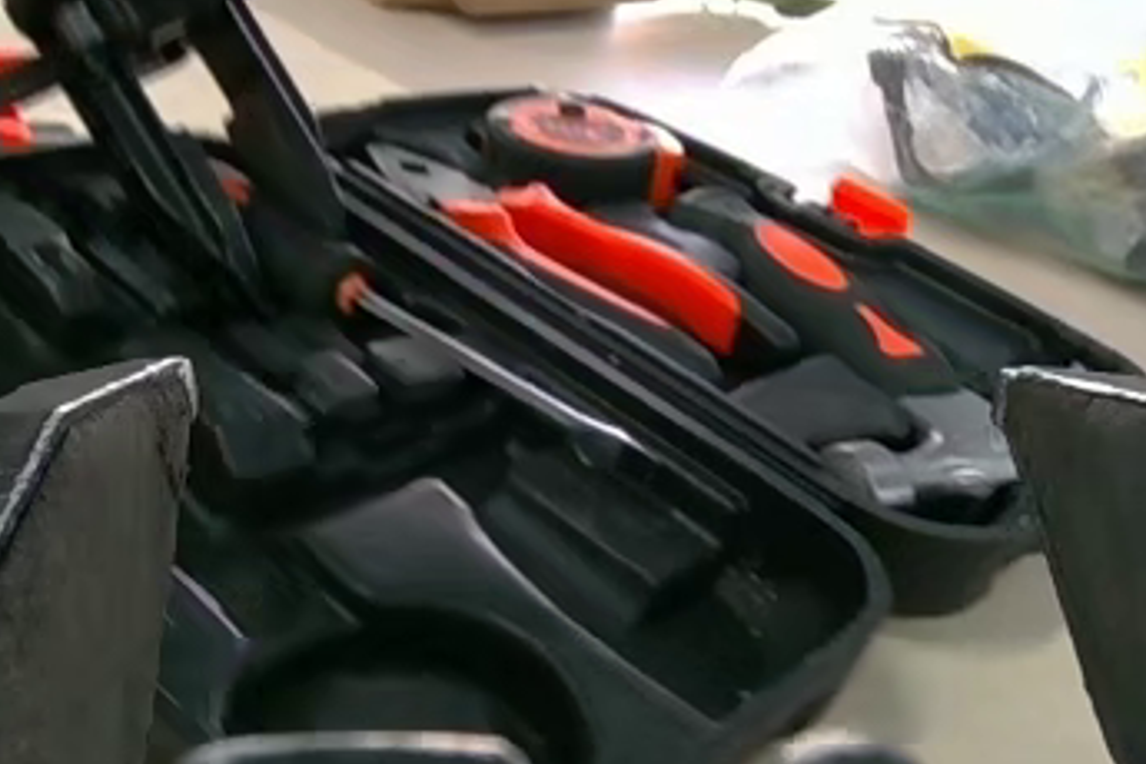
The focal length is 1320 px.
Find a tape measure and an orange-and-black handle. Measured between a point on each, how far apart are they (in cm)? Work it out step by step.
Tape measure: at (599, 154), depth ≈ 42.3 cm
Orange-and-black handle: at (788, 270), depth ≈ 37.9 cm
Offset across the image ≈ 6.6 cm
Depth offset = 42.3 - 37.9 = 4.4 cm
Total distance = sqrt(offset across the image^2 + depth offset^2) = sqrt(6.6^2 + 4.4^2) = 7.9 cm
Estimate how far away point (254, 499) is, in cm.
26.2
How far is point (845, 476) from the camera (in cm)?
29.5
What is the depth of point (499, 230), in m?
0.365
